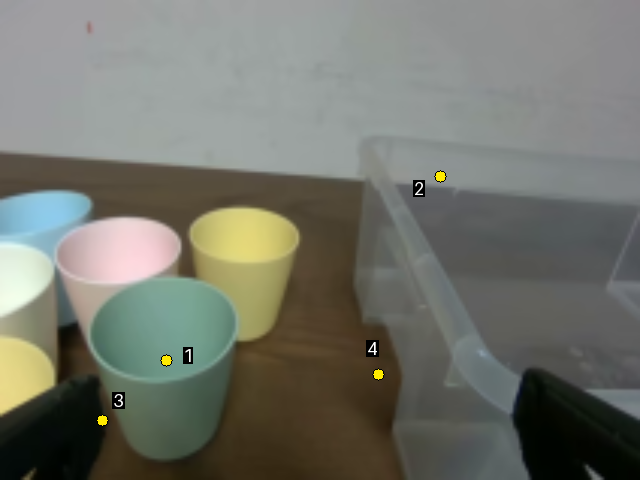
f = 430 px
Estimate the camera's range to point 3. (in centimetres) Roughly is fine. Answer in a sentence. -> It's 9 centimeters away.
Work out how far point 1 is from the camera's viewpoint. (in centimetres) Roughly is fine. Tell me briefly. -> Estimated at 27 centimeters.
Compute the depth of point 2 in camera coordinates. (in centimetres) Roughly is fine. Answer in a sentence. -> That's 38 centimeters.
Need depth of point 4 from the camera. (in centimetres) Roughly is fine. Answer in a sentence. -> I'd estimate 33 centimeters.
